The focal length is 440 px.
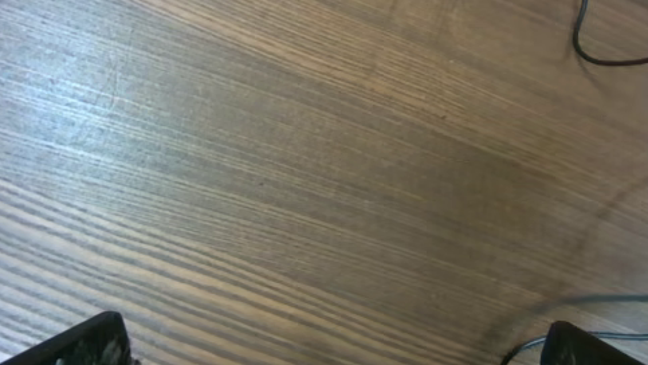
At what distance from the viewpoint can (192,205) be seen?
255 mm

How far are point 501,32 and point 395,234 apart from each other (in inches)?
6.34

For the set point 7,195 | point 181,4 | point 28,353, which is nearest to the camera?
point 28,353

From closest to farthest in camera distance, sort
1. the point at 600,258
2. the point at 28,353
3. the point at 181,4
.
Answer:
the point at 28,353 < the point at 181,4 < the point at 600,258

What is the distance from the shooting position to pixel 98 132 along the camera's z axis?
9.92 inches

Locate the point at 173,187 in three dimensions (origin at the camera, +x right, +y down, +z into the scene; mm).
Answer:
(-86, 3, 255)

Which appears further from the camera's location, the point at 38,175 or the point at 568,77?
the point at 568,77

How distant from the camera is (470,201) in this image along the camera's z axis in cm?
28.2

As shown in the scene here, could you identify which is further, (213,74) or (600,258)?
(600,258)

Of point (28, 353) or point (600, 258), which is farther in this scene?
point (600, 258)

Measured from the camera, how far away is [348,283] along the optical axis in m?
0.26

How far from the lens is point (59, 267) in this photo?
24.1 centimetres

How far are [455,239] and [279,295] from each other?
0.12 m

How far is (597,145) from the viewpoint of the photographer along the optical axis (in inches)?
11.87

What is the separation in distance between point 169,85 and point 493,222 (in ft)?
0.72

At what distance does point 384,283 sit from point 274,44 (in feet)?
0.54

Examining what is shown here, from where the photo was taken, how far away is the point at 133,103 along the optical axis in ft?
0.84

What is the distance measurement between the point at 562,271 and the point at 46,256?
317 millimetres

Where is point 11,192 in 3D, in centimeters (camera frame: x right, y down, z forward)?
(-17.0, 0.6, 24.1)

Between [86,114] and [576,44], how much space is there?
32.9 centimetres

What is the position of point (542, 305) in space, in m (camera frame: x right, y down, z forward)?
(0.145, 0.082, 0.281)

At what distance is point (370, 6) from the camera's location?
11.28 inches

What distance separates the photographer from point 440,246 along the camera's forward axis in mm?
275
